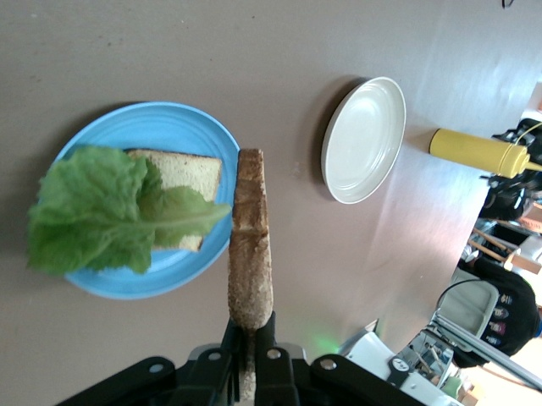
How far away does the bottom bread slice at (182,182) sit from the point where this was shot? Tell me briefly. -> 33.9 cm, roughly.
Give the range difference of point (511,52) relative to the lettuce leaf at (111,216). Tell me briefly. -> Close to 55.6 cm.
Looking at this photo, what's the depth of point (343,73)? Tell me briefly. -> 45.0 cm or so.
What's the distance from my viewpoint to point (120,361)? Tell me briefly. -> Estimated at 39.2 cm.
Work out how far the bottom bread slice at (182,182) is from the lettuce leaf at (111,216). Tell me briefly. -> The distance is about 8.2 cm.
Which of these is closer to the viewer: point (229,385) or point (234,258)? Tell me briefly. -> Point (229,385), it seems.
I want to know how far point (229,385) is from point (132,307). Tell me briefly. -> It's about 30.0 cm.
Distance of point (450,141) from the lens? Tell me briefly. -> 69.5 cm from the camera.
